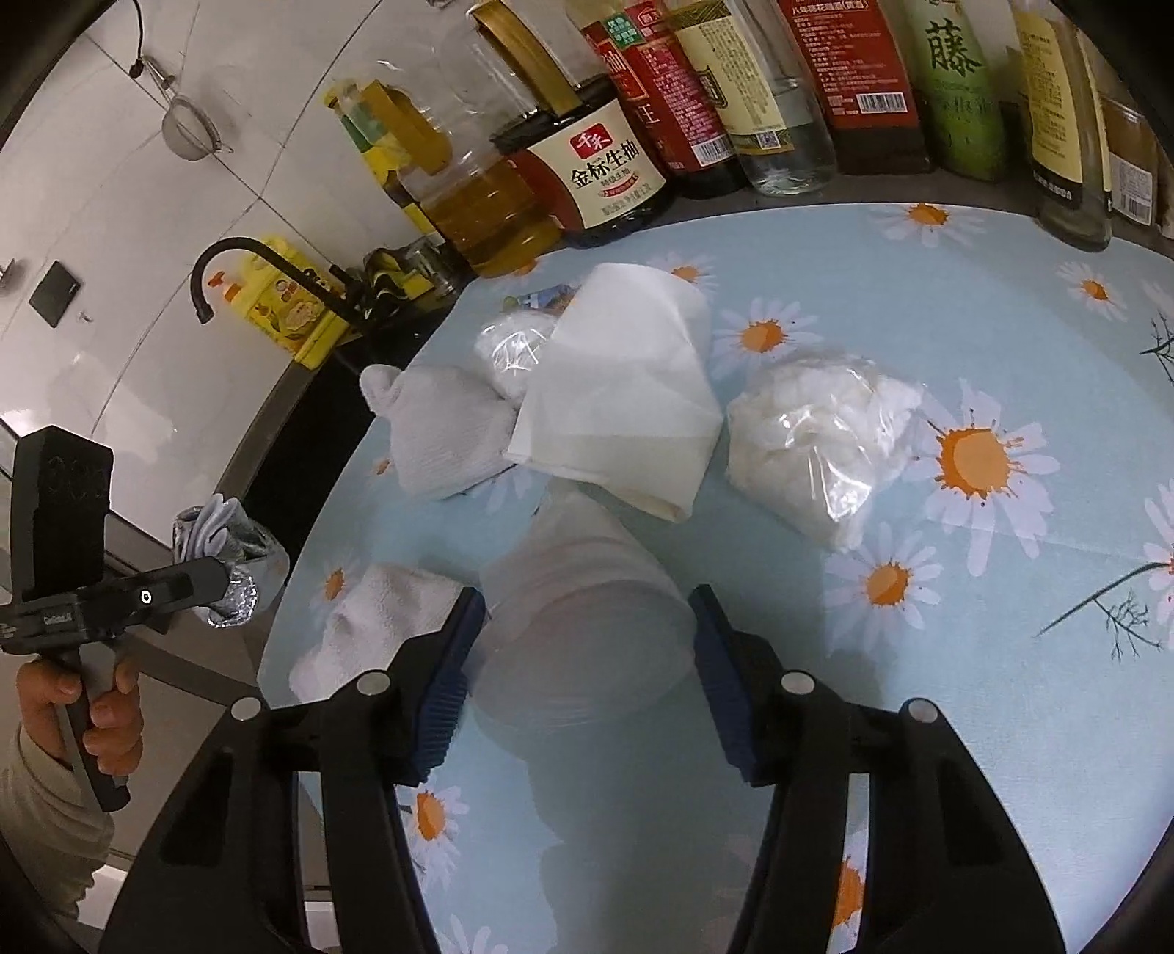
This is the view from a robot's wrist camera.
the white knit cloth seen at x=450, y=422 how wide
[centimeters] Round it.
I'd put it at 6 centimeters.
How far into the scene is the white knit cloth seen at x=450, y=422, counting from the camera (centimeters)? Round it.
Approximately 21 centimeters.
